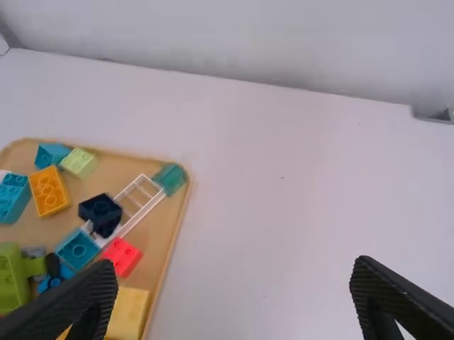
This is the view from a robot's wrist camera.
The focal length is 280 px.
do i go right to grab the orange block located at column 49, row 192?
No

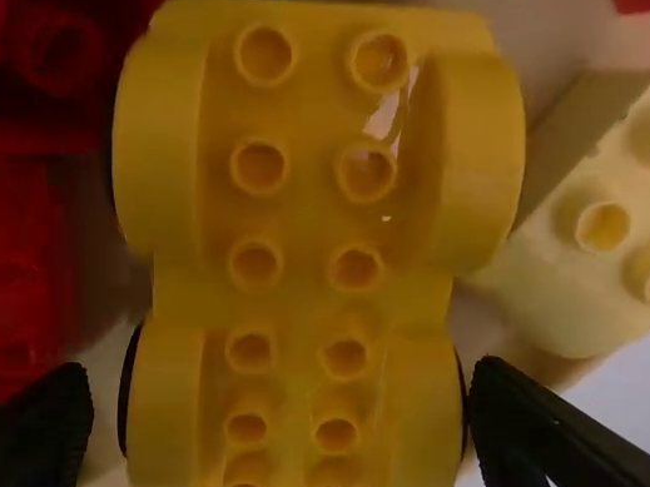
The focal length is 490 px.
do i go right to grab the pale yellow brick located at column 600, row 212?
Yes

